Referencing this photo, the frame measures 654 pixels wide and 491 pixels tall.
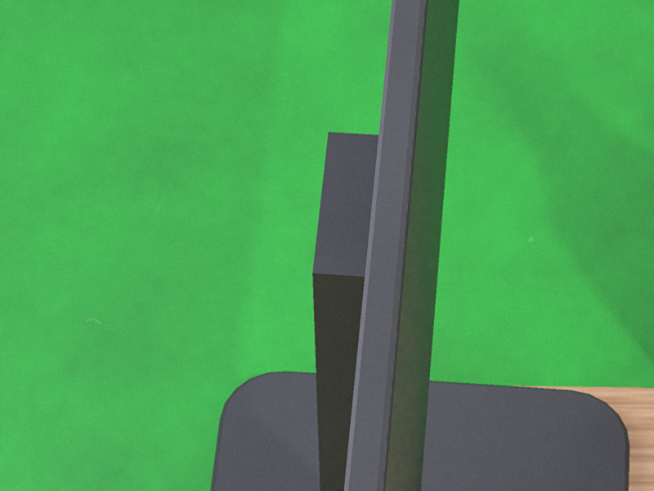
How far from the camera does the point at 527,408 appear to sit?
1.100m

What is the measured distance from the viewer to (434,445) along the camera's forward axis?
1.090m

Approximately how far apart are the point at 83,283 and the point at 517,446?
20.6 cm

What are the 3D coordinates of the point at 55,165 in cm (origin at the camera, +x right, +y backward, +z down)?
(-12.2, -119.2, -3.6)

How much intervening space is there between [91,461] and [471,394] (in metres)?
0.161

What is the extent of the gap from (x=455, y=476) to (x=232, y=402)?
0.099 m

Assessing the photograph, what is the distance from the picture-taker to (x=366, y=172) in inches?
32.83

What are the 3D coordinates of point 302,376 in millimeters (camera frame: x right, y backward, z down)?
(-10, -1111, 55)

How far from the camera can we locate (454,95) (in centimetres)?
121.1

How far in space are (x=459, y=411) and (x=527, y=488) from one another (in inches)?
1.80

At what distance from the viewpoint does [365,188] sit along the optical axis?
32.69 inches

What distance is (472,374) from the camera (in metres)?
1.124

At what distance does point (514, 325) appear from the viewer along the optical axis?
1.138 m

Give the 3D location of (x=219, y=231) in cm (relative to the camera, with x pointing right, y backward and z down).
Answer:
(-4.7, -116.9, -0.6)

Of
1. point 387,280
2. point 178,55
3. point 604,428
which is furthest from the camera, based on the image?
point 178,55

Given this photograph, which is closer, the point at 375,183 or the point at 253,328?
the point at 375,183

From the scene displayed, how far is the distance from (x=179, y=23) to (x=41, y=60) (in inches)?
2.63

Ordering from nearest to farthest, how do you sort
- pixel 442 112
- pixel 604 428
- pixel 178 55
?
pixel 442 112 < pixel 604 428 < pixel 178 55

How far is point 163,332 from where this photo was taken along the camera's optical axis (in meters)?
1.138

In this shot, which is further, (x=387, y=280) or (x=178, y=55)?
(x=178, y=55)

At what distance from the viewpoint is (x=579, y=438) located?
3.579ft

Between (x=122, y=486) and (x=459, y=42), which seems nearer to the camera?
(x=122, y=486)

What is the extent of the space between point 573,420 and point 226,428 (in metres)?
0.144
